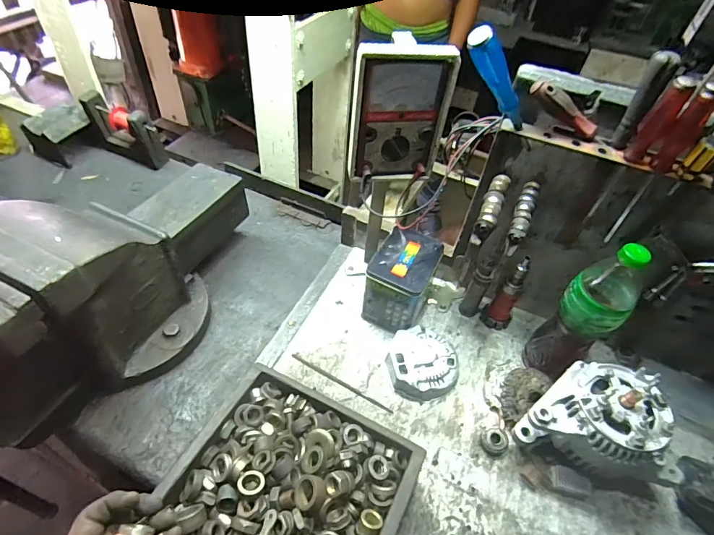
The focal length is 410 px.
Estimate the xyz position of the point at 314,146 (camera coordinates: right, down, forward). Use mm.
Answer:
(-139, -398, 1353)

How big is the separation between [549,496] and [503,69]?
53.8 centimetres

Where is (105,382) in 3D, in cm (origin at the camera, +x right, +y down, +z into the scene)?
(-37.2, 16.9, 60.8)

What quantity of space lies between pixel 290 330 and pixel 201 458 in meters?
0.258

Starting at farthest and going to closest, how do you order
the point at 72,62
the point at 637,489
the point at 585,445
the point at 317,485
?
the point at 72,62 → the point at 637,489 → the point at 585,445 → the point at 317,485

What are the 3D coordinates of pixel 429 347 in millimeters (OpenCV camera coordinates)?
(116, 127, 655)

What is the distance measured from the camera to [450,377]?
63.5 centimetres

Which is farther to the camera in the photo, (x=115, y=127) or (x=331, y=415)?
(x=115, y=127)

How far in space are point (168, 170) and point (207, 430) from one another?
2.407ft

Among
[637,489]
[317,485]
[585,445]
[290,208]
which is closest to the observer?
[317,485]

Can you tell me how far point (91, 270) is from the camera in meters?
0.481

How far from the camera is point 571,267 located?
652 millimetres

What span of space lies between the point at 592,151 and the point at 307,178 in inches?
40.98

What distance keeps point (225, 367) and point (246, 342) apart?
0.055 m

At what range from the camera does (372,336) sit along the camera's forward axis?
2.324 ft

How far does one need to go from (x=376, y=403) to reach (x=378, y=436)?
115 mm

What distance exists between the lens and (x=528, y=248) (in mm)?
664

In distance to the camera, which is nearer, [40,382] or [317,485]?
[317,485]

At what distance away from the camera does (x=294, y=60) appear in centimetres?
85.0

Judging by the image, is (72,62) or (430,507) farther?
(72,62)

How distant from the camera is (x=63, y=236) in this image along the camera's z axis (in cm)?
50.6

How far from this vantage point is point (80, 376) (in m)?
0.568

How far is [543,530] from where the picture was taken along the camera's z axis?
52.7 centimetres
